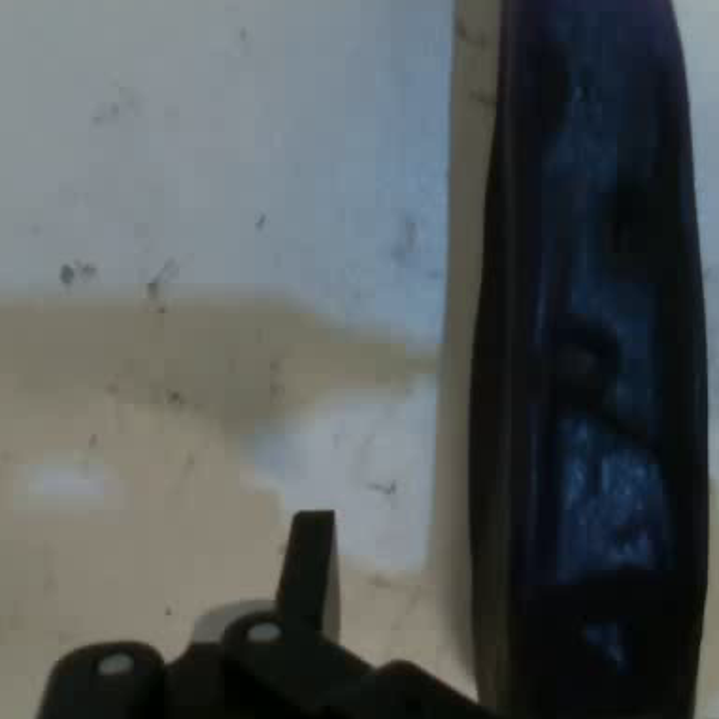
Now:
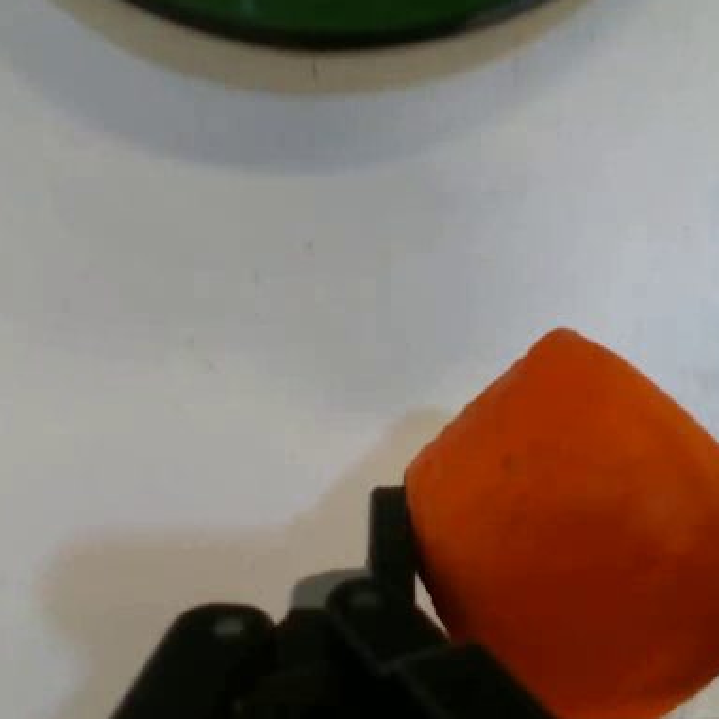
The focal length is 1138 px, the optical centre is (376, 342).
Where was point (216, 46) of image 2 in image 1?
out of view
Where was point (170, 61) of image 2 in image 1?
out of view
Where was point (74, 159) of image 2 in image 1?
out of view
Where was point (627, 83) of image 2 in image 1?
out of view
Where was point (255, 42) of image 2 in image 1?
out of view
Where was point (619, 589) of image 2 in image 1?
out of view
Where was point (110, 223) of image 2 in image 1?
out of view
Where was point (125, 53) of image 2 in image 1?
out of view
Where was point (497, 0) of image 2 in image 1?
out of view
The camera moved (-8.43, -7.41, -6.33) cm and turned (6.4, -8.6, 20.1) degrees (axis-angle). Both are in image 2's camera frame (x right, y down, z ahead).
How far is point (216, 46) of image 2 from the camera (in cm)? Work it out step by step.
In image 1: out of view, so can't triangulate
Depth ≈ 31.4 cm
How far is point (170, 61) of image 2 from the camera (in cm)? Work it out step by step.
In image 1: out of view, so can't triangulate
Depth ≈ 31.5 cm
